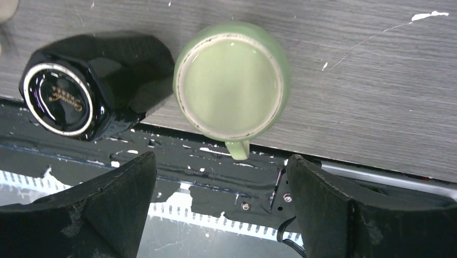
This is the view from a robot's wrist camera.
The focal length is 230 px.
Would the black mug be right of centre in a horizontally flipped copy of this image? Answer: yes
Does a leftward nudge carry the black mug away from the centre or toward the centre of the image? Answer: away from the centre
